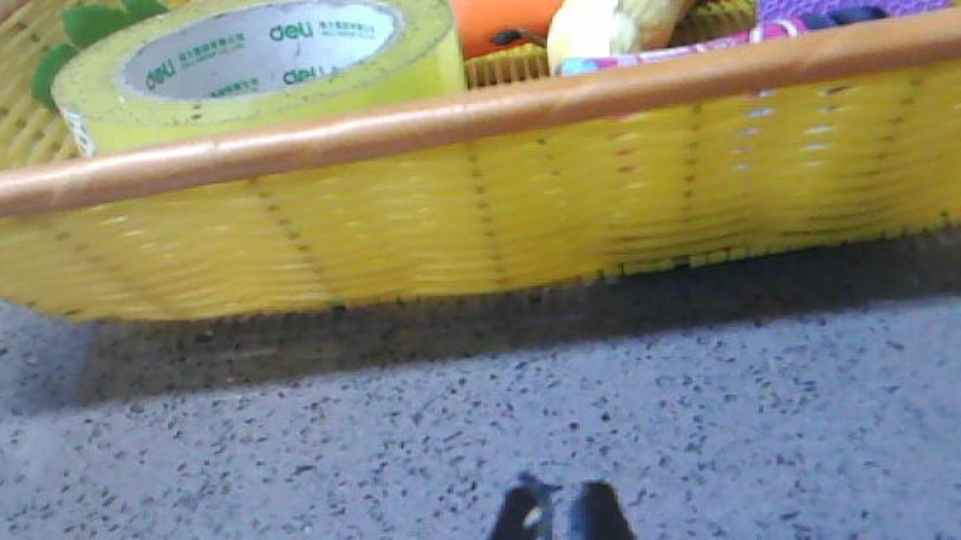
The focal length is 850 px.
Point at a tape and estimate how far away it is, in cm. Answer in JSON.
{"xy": [269, 59], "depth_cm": 28.9}
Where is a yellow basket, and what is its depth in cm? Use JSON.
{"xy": [511, 177], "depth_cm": 17.7}
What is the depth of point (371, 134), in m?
0.16
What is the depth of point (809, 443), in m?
0.18
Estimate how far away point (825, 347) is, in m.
0.20
